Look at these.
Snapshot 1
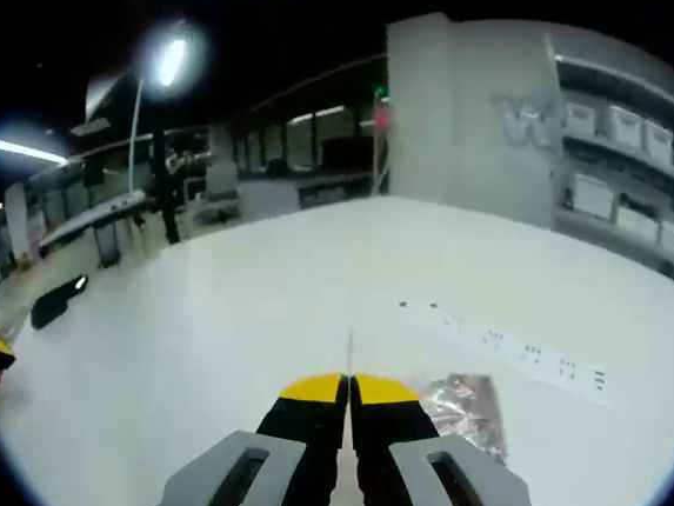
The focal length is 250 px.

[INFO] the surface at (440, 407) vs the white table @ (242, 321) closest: The surface at (440, 407).
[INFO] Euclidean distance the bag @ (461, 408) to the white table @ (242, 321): 21.7 cm.
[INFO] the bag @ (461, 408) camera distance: 11.5 cm.
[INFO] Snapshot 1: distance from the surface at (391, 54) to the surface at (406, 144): 108.0 cm.
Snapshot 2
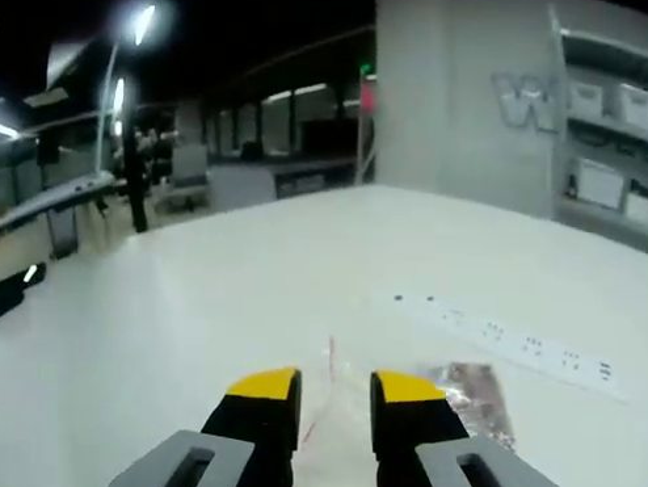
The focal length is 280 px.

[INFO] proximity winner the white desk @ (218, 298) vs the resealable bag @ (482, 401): The resealable bag.
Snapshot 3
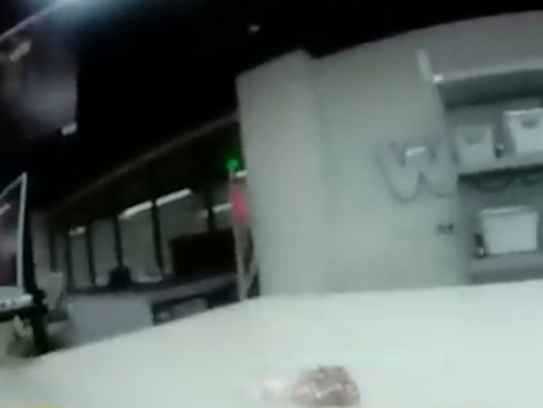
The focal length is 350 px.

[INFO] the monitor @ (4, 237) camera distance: 58.5 cm.
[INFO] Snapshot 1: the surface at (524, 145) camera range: 166.8 cm.
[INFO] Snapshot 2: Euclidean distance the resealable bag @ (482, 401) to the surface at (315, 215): 49.7 cm.
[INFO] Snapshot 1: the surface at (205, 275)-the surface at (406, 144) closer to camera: The surface at (205, 275).
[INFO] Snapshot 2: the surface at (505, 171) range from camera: 89.4 cm.
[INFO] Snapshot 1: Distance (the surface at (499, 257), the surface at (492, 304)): 17.4 cm.
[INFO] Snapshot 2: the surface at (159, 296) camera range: 28.0 cm.
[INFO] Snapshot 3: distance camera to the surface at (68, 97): 55.5 cm.
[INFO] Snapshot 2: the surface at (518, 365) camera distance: 17.3 cm.
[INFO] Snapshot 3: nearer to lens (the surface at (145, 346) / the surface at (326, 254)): The surface at (145, 346).
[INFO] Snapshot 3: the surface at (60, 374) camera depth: 45.3 cm.
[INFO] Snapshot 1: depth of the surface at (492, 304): 25.1 cm.
